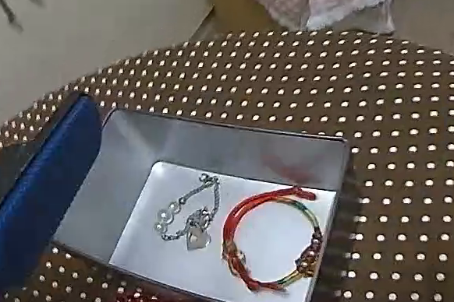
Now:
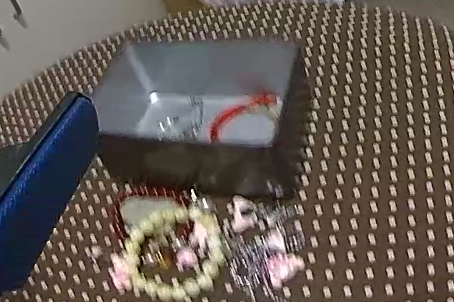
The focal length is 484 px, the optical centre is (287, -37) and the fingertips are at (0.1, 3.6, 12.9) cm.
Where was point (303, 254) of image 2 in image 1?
out of view
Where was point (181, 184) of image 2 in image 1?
[185, 300]
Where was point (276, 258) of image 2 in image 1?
out of view
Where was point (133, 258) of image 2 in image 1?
out of view
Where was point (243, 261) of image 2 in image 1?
out of view
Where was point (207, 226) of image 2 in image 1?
out of view
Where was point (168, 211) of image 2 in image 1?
out of view
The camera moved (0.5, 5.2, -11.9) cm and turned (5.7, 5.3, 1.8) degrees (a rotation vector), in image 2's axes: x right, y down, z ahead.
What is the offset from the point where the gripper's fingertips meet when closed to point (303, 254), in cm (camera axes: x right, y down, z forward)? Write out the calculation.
Same point in image 1: out of view, so can't triangulate
Depth ≈ 25.4 cm
Right of the camera ≈ 0.9 cm
Down from the camera ≈ 17.7 cm
Offset = (right, down, depth) - fingertips = (0.9, 17.7, 25.4) - (0.1, 3.6, 12.9) = (0.8, 14.1, 12.5) cm
If I closed now, would that point be between the fingertips? no
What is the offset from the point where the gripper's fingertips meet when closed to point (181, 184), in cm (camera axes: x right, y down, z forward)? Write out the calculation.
Same point in image 1: (185, 300)
Lens distortion: too large to triangulate
Depth ≈ 30.0 cm
Right of the camera ≈ -7.3 cm
Down from the camera ≈ 15.1 cm
Offset = (right, down, depth) - fingertips = (-7.3, 15.1, 30.0) - (0.1, 3.6, 12.9) = (-7.4, 11.5, 17.1) cm
If I closed now, would that point be between the fingertips? no
